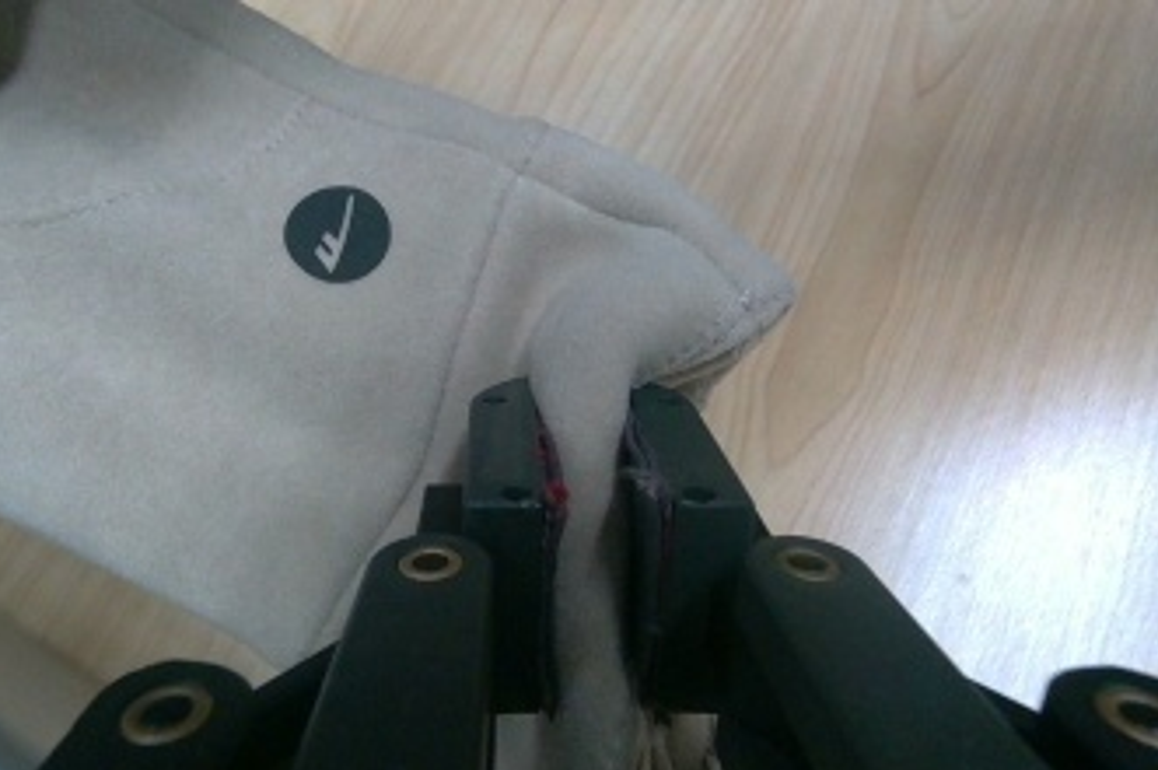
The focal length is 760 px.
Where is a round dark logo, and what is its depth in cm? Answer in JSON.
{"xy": [337, 236], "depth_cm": 15.9}
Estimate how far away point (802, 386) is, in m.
0.21
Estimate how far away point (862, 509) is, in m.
0.19
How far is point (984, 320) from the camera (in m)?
0.20
